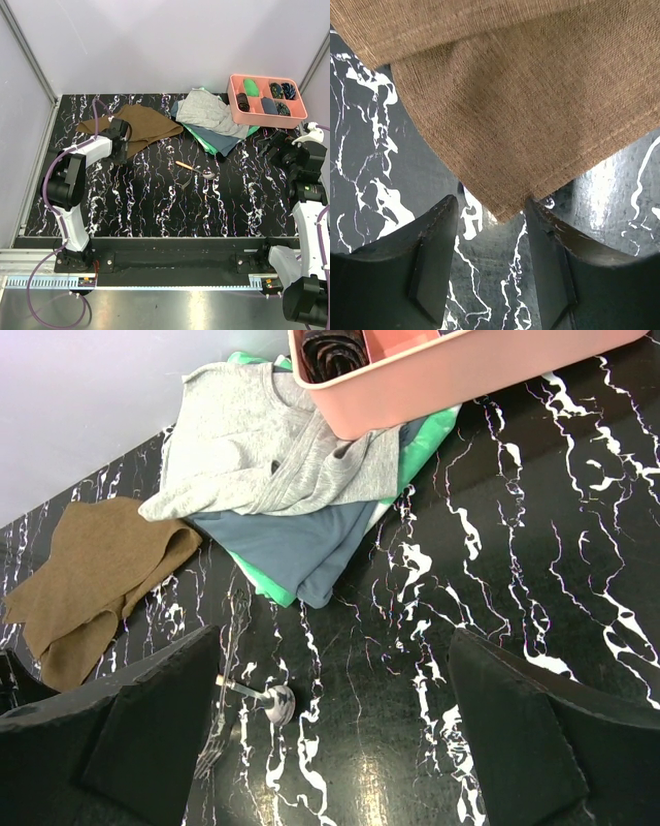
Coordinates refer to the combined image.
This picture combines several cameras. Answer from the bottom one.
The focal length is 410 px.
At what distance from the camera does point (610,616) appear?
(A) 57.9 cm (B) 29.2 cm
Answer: B
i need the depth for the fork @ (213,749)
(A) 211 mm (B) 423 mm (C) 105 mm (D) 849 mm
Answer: B
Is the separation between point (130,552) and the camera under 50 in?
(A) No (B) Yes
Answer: B
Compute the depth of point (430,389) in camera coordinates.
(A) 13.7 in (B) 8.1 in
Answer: A
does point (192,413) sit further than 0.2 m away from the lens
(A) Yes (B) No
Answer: A
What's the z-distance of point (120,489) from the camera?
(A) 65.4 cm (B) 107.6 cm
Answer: A
